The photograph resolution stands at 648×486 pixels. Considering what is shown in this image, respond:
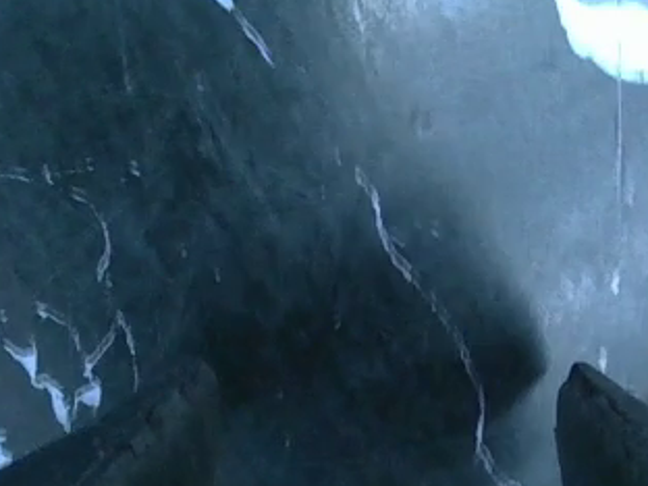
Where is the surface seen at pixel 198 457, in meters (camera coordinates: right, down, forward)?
(-0.018, 0.032, 0.135)

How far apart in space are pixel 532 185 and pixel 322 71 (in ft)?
0.130

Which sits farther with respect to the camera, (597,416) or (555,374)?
(555,374)

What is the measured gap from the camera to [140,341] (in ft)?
0.493

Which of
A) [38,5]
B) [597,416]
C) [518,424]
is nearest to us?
[597,416]

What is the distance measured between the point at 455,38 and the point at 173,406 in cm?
7.1

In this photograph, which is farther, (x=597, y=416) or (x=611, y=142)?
(x=611, y=142)

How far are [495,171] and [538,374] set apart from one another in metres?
0.038

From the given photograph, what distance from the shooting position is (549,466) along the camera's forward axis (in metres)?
0.161

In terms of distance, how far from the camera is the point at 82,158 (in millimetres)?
143

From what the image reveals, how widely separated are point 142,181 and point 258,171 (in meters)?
0.018

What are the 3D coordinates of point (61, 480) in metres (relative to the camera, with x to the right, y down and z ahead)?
(-0.027, 0.025, 0.094)

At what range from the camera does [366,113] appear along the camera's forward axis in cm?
14.4

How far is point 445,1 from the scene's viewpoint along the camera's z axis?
14.1cm

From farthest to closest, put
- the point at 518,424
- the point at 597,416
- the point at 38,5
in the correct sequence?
the point at 518,424, the point at 38,5, the point at 597,416

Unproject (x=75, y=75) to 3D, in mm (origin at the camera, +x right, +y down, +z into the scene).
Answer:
(-37, -25, 140)

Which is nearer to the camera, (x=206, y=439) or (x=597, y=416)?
(x=597, y=416)

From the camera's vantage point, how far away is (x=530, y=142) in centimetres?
14.7

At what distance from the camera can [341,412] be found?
156mm

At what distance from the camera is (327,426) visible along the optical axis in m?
0.156

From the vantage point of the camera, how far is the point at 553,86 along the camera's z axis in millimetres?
145

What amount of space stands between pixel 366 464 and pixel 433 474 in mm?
12
